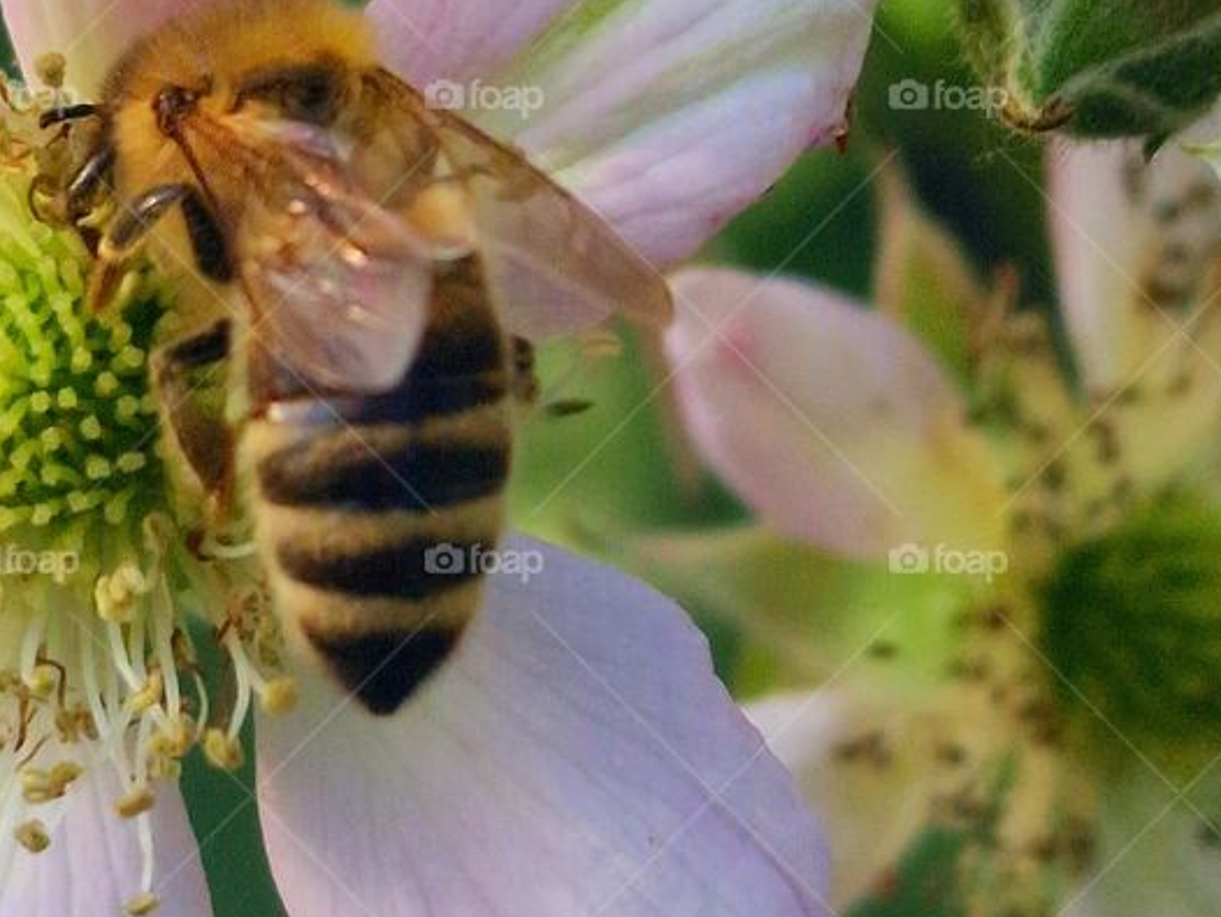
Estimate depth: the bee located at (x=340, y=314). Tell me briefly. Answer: Estimated at 9.0 cm.
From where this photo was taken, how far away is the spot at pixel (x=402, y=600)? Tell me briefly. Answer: Approximately 9.1 cm.
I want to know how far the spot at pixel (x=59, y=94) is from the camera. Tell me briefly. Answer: The spot at pixel (x=59, y=94) sits about 9.9 cm away.
